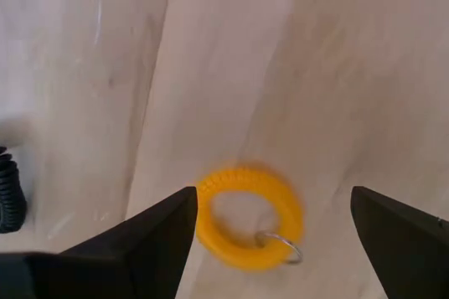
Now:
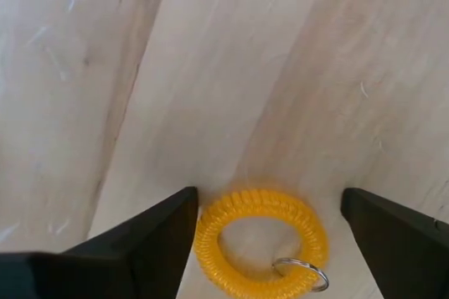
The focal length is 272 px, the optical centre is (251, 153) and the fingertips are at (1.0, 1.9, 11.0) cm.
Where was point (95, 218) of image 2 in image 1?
[128, 206]
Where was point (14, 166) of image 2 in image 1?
[67, 170]
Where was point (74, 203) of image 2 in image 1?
[113, 196]
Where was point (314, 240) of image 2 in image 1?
[292, 220]
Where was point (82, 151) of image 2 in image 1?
[115, 154]
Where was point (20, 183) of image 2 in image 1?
[72, 182]
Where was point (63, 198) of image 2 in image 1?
[104, 192]
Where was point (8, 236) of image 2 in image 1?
[65, 225]
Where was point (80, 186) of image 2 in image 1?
[115, 180]
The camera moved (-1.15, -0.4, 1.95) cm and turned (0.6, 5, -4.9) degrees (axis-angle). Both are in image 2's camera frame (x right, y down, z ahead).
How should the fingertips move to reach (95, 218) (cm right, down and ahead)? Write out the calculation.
In image 1: (128, 206)
Lens distortion: small
Without the rotation = (128, 206) rotated by (-0.6, -5, 4.9) degrees = (93, 199)
Disparity in y = 199 - 218 = -19 px
Pixels from centre = 199 - 153 = 46 px
Depth = (focal length * move down - pixels from centre * move ahead) / disparity = (272 * (-0.4) - 46 * 1.95) / (-19) = (-108.8 - 89.7) / (-19) = -198.5 / (-19) = 10.4 cm
Right of the camera = (x - centre x) * depth / focal length = (95 - 251) * 10.4 / 272 = -6.0 cm
Down from the camera = (y - centre y) * depth / focal length = (218 - 153) * 10.4 / 272 = 2.5 cm
From the fingertips = (right, down, depth) - fingertips = (-6.0, 2.5, 10.4) - (1.0, 1.9, 11.0) = (-7.0, 0.6, -0.6) cm
Between the fingers? no
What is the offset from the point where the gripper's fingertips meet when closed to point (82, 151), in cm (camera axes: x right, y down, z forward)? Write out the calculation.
In image 1: (115, 154)
Lens distortion: small
Without the rotation = (115, 154) rotated by (-0.6, -5, 4.9) degrees = (84, 144)
Disparity in y = 144 - 151 = -7 px, too small to triangulate
Depth by eye: about 9.0 cm
Right of the camera = (x - centre x) * depth / focal length = (82 - 251) * 9.0 / 272 = -5.6 cm
Down from the camera = (y - centre y) * depth / focal length = (151 - 153) * 9.0 / 272 = -0.1 cm
From the fingertips = (right, down, depth) - fingertips = (-5.6, -0.1, 9.0) - (1.0, 1.9, 11.0) = (-6.6, -2.0, -2.0) cm
Between the fingers? no
